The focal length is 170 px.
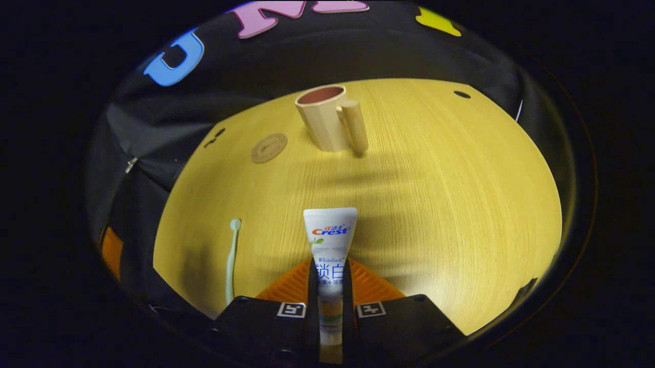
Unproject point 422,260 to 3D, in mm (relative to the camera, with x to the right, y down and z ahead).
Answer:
(95, 83, 131)

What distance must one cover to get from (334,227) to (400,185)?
110 mm

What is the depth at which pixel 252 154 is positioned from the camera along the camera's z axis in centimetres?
32.1

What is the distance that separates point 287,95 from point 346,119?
468 millimetres

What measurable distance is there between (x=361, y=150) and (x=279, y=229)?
160mm

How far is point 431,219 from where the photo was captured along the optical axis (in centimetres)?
15.3

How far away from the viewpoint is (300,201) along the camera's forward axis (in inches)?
8.47

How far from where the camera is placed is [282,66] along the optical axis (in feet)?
1.170

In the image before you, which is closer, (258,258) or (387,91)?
(258,258)

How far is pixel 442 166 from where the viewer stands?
7.25 inches

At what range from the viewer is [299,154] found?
27.3cm

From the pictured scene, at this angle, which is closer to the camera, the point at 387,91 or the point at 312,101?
the point at 312,101

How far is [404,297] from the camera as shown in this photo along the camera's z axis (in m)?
0.070

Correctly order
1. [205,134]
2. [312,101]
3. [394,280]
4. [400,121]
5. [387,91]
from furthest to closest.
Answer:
1. [205,134]
2. [387,91]
3. [400,121]
4. [312,101]
5. [394,280]

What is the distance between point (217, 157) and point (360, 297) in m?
0.480

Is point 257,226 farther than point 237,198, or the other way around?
point 237,198

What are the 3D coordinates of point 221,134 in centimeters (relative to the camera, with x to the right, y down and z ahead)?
(-39.3, -22.4, 48.1)

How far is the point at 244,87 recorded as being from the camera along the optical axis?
41.4 centimetres

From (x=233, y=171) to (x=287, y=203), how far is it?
0.181 meters

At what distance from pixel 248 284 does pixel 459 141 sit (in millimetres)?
398

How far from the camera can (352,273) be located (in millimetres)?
108

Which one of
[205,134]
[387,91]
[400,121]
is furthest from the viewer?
[205,134]

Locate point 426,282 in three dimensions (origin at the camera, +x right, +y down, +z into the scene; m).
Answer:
(0.097, 0.106, 0.116)
